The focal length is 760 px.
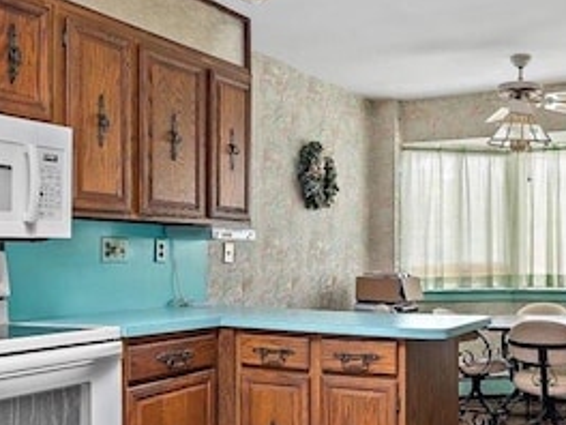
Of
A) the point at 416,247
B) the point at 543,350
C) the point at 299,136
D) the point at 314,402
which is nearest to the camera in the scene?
the point at 314,402

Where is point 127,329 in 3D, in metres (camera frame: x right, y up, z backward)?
(-0.54, -0.42, -2.81)

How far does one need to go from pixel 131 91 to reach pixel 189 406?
131 cm

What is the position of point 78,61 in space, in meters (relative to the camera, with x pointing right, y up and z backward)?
(-0.76, 0.57, -3.06)

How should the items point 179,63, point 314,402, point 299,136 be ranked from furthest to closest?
point 299,136, point 179,63, point 314,402

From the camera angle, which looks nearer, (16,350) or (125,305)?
(16,350)

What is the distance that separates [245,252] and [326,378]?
1.81 meters

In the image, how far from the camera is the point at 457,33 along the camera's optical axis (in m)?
4.30

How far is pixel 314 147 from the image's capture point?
537 centimetres

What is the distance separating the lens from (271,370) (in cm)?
312

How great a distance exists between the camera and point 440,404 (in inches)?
121

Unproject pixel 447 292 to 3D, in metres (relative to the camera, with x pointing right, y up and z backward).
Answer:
(1.36, -0.67, -6.16)

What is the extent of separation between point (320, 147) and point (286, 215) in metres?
0.61

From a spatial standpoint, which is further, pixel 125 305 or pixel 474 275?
pixel 474 275

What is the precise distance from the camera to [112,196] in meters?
3.16

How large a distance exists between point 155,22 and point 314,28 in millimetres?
1080

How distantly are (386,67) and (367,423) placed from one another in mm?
2931

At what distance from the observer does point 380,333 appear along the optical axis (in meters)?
2.83

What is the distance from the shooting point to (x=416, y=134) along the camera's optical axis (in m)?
6.15

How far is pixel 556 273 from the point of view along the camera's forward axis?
595 centimetres

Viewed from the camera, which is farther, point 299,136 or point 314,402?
point 299,136

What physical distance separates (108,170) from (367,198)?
3334 mm

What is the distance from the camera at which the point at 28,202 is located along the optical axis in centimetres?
271
